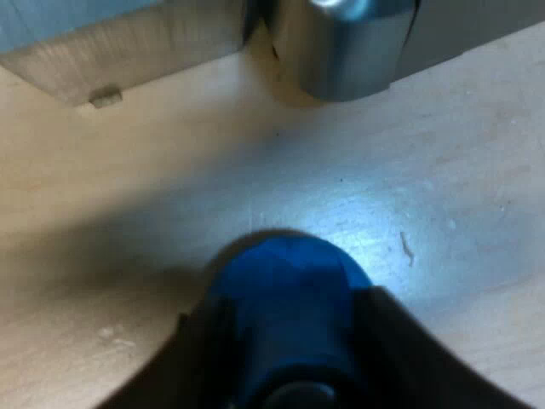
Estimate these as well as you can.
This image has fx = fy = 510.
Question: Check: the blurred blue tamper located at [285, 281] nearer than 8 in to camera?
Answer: yes

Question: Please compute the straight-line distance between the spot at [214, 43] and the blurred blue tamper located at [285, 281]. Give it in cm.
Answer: 6.3 cm

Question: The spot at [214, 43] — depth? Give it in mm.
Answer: 132 mm

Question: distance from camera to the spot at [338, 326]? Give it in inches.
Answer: 4.0 in

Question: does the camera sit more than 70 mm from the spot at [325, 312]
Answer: yes

